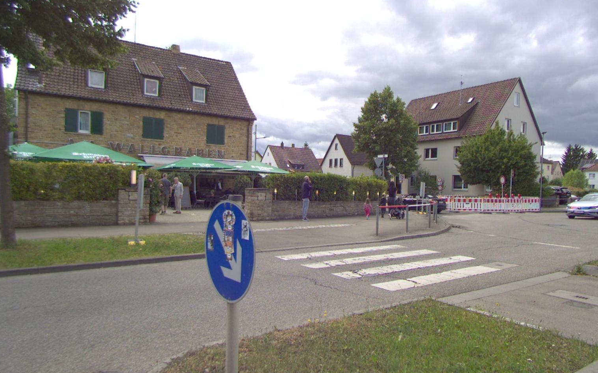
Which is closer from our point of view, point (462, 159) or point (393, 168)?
point (462, 159)

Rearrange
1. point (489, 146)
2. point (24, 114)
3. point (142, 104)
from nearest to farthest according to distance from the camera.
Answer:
point (24, 114)
point (142, 104)
point (489, 146)

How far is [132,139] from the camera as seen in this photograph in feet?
85.6

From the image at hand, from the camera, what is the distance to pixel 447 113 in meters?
42.1

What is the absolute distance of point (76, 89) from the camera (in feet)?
79.7

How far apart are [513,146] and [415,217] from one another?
20.3m

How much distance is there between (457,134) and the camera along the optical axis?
40449 millimetres

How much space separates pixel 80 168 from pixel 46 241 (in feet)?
14.4

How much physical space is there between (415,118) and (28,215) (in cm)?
4130

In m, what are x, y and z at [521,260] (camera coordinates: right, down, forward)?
(4.74, 1.52, 8.25)

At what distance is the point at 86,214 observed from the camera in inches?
505

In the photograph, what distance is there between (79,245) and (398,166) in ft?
109

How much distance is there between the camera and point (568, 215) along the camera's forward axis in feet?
68.6

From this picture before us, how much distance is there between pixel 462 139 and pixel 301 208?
29.4 meters

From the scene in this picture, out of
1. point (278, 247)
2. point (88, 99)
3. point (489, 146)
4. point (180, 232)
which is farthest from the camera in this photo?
point (489, 146)

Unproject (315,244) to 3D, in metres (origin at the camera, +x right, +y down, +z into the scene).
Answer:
(0.43, 1.45, 10.07)

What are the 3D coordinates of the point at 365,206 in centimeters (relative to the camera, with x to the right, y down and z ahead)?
(300, 88, 1762)

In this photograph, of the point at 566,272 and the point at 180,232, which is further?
the point at 180,232

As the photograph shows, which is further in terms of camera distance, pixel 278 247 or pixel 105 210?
pixel 105 210

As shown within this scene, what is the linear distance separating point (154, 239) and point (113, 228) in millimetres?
3076

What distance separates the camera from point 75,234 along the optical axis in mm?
10347

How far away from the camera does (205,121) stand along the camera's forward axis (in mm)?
28798

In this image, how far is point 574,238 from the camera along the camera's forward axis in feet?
39.3
